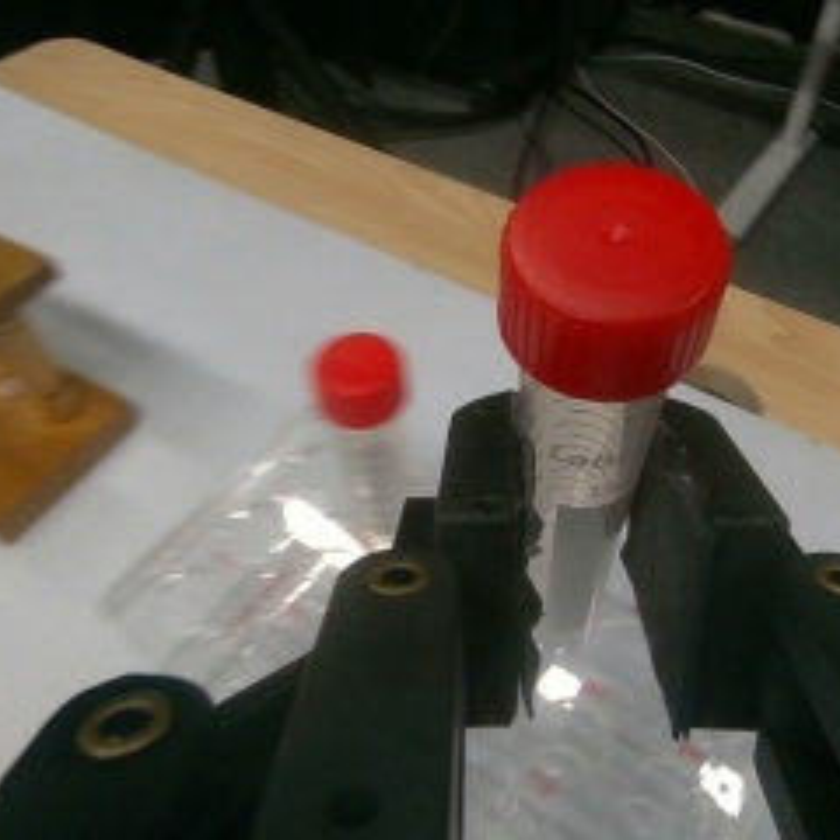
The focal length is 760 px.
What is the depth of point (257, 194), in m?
0.449
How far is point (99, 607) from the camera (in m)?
0.262
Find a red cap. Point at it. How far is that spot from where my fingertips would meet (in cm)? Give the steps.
Where the fingertips would meet: pixel (562, 463), depth ≈ 11.2 cm
Red cap: pixel (358, 362), depth ≈ 16.5 cm
Forward = object depth - fingertip depth = 16.5 - 11.2 = 5.3 cm
Right of the fingertips ≈ -4.0 cm
Down from the fingertips ≈ -1.9 cm
Straight-line distance = √(forward² + right² + down²) = √(5.3² + (-4.0)² + (-1.9)²) = 6.9 cm
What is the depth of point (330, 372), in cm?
16.4
